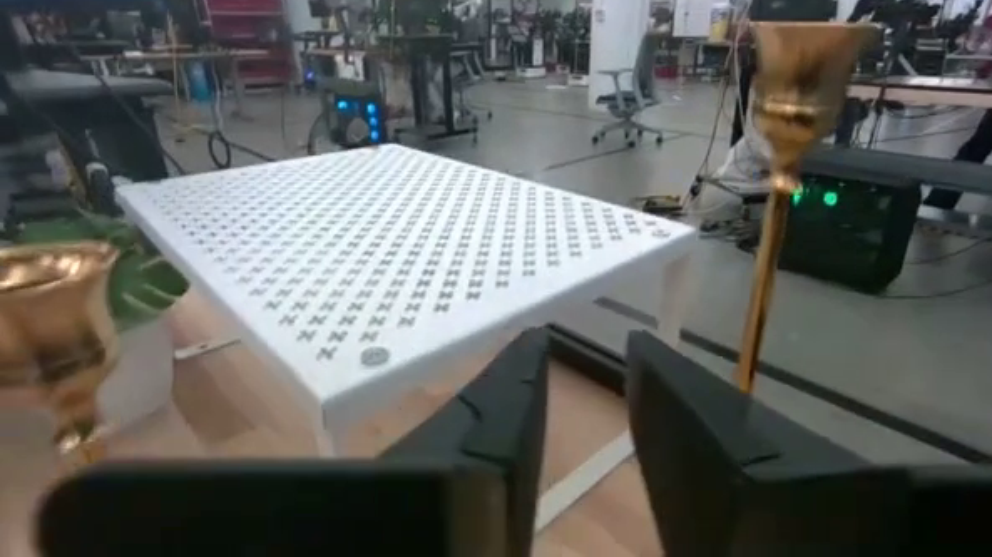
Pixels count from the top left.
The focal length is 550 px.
(1) Is the pixel column number of the brass cup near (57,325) lower than that of the image's centre column?
Solution: yes
(2) To keep clear of the white perforated platform, which way should the gripper head, left or right, from the camera's view?
Solution: right
(3) If the arm swaps the places of the brass cup and the white perforated platform, which way does the white perforated platform travel in the image, right or left?
Solution: left
(4) If a flash went off at the camera, which object would its light reach first, the white perforated platform or the brass cup?
Solution: the brass cup
(5) If the camera fired its flash, would the white perforated platform catch less of that light than the brass cup?
Solution: yes
